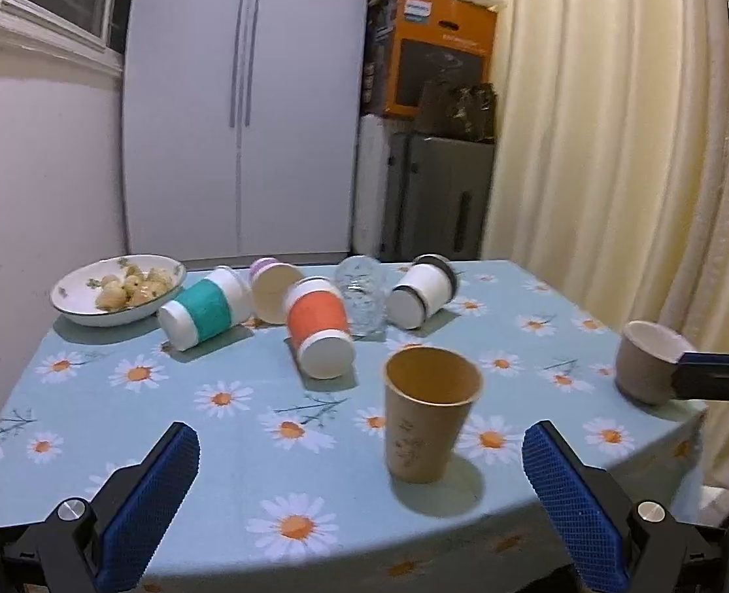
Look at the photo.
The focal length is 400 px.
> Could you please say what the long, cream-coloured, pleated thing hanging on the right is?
It is a curtain.
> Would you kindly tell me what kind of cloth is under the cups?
A light blue daisy-patterned tablecloth
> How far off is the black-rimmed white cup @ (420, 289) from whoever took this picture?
19.2 inches
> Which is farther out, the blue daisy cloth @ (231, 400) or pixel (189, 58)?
Pixel (189, 58)
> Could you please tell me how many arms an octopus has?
An octopus has eight arms.
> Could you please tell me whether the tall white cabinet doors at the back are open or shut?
The tall white cabinet doors are shut.
